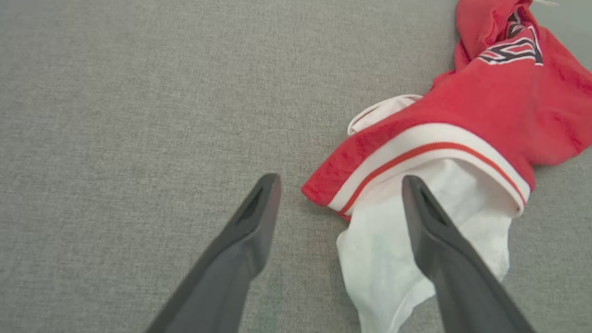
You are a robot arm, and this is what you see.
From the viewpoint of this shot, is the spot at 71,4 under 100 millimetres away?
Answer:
No.
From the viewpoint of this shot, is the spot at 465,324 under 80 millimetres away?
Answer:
Yes.
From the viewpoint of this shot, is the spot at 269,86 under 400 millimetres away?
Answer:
Yes.
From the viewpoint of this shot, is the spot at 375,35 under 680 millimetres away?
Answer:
Yes.
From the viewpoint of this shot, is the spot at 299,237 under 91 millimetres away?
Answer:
No.
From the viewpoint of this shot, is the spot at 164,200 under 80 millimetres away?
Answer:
No.
